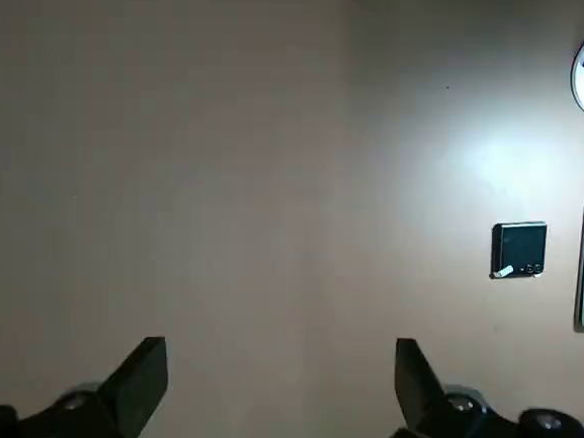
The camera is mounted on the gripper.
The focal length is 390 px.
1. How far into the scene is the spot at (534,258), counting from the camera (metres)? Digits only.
0.633
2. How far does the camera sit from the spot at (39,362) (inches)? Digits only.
26.4
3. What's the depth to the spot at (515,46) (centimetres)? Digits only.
58.3
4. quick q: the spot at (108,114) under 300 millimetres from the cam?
no
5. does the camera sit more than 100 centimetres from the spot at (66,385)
no
